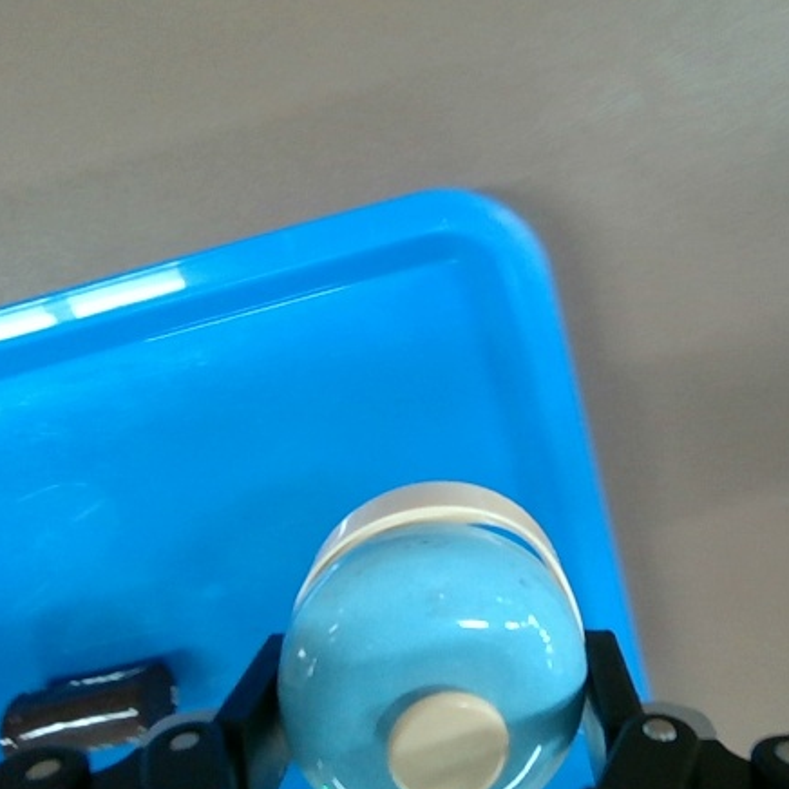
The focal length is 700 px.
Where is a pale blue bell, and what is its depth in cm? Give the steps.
Location: (431, 643)
Opposite edges: (282, 664), (585, 654)
Apparent size = sqrt((585 - 282)^2 + (664 - 654)^2) = 303 px
True size ≈ 5.5 cm
Distance from the camera = focal length * true size / apparent size = 700 * 5.5 / 303 = 12.7 cm
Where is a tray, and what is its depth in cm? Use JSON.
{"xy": [265, 422], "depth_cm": 27.7}
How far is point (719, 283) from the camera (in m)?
0.270
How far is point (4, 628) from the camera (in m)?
0.294
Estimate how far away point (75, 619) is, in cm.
29.4
